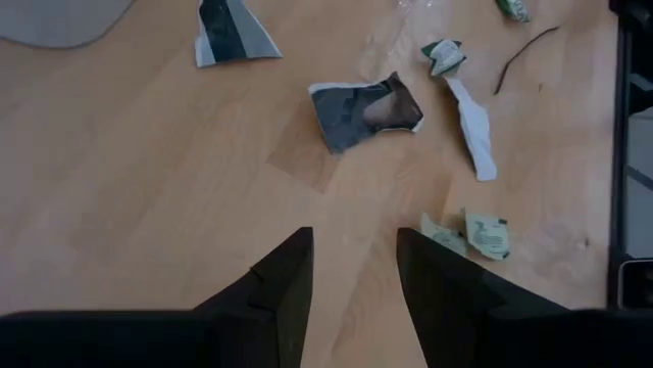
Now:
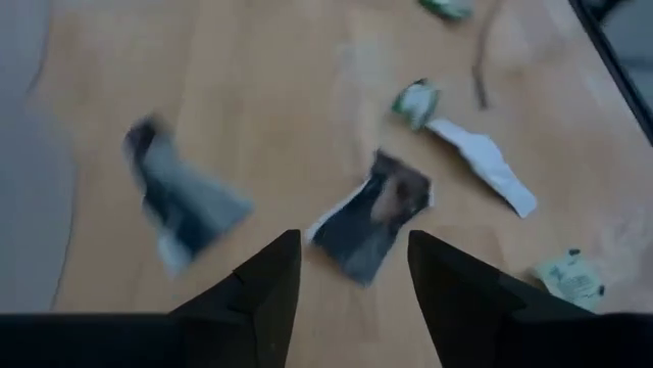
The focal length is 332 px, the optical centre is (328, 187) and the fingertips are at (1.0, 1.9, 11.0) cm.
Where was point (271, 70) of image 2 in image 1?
out of view
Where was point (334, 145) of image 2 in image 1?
[362, 49]
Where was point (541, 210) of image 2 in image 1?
[496, 182]
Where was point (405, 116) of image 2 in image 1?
[431, 61]
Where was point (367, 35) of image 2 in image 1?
out of view
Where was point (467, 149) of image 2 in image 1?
[464, 109]
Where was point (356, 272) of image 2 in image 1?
[330, 141]
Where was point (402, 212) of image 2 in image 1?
[389, 122]
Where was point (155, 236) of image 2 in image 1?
[196, 34]
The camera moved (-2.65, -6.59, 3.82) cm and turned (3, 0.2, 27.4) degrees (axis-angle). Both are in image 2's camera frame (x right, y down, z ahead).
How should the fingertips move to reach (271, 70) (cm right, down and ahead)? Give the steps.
Same point in image 1: out of view, so can't triangulate
Depth ≈ 25.3 cm
Right of the camera = (x - centre x) * depth / focal length = (271 - 328) * 25.3 / 332 = -4.3 cm
Down from the camera = (y - centre y) * depth / focal length = (70 - 187) * 25.3 / 332 = -8.9 cm
From the fingertips = (right, down, depth) - fingertips = (-4.3, -8.9, 25.3) - (1.0, 1.9, 11.0) = (-5.3, -10.8, 14.3) cm
Between the fingers? no
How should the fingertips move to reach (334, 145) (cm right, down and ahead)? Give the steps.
Same point in image 1: (362, 49)
Lens distortion: small
With the camera's turn undone = (362, 49) rotated by (-3, -0.2, -27.4) degrees = (298, 68)
Disparity in y = 68 - 145 = -77 px
Pixels from centre = 68 - 187 = -119 px
Depth = (focal length * move down - pixels from centre * move ahead) / disparity = (332 * (-6.59) - (-119) * 3.82) / (-77) = (-2187.88 - (-454.58)) / (-77) = -1733.3 / (-77) = 22.5 cm
Right of the camera = (x - centre x) * depth / focal length = (334 - 328) * 22.5 / 332 = 0.4 cm
Down from the camera = (y - centre y) * depth / focal length = (145 - 187) * 22.5 / 332 = -2.8 cm
From the fingertips = (right, down, depth) - fingertips = (0.4, -2.8, 22.5) - (1.0, 1.9, 11.0) = (-0.6, -4.7, 11.5) cm
Between the fingers? no
